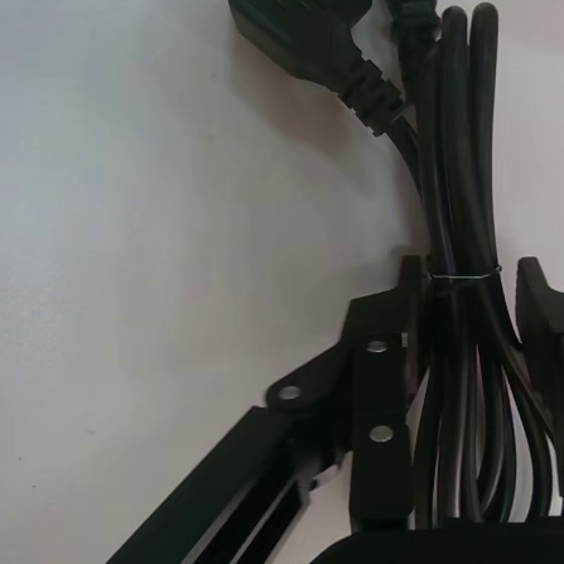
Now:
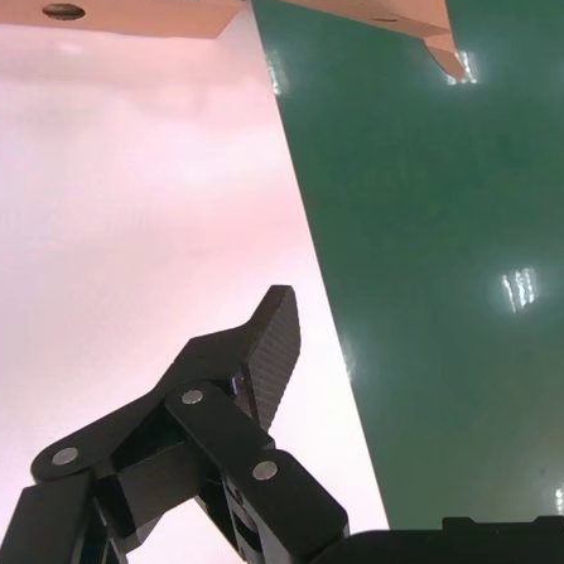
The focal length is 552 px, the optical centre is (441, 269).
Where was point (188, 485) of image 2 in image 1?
on the gripper
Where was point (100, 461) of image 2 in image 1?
on the gripper
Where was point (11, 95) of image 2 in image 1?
out of view
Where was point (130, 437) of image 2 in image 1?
on the gripper
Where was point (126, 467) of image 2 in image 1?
on the gripper
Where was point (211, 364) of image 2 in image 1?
on the gripper
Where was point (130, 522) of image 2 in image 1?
on the gripper
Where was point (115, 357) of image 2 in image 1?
out of view
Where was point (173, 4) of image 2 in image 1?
out of view
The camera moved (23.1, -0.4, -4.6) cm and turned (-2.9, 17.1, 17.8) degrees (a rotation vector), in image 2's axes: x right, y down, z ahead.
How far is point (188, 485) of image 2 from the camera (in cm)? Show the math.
Match in image 1: it moves with the camera, so can't triangulate
Estimated depth ≈ 10.1 cm
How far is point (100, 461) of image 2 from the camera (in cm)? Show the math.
Match in image 1: it moves with the camera, so can't triangulate
Estimated depth ≈ 8.6 cm
